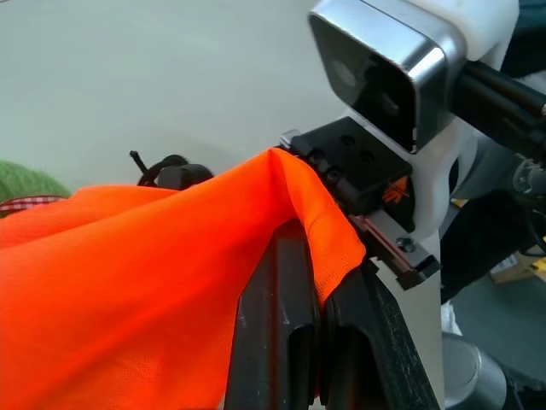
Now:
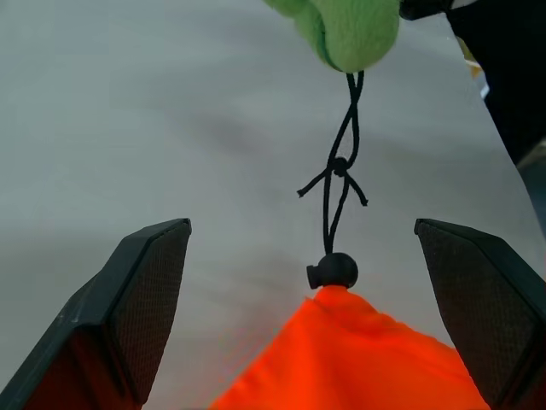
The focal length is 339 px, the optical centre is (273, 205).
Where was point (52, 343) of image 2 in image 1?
on the gripper
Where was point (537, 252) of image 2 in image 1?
[423, 308]
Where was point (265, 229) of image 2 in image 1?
hidden
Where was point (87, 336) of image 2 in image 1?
on the gripper
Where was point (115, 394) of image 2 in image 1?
on the gripper
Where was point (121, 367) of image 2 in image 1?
on the gripper
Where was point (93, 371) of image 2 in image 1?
on the gripper
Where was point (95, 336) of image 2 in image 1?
on the gripper
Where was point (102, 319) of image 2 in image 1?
on the gripper
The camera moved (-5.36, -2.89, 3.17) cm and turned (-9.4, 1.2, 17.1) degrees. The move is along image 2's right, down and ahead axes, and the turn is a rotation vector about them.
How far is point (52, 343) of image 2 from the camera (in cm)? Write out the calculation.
Match in image 1: it moves with the camera, so can't triangulate
Estimated depth ≈ 5.5 cm
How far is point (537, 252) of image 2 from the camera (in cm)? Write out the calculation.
Match in image 1: (423, 308)
Lens distortion: small
With the camera's turn undone = (423, 308) rotated by (9.4, -1.2, -17.1) degrees = (426, 204)
Shift in x = 426 - 537 = -111 px
Pixels from centre = 426 - 273 = 153 px
Depth = (focal length * move right - pixels from centre * move ahead) / shift = (339 * (-5.36) - 153 * 3.17) / (-111) = (-1817.04 - 485.01) / (-111) = -2302.05 / (-111) = 20.7 cm
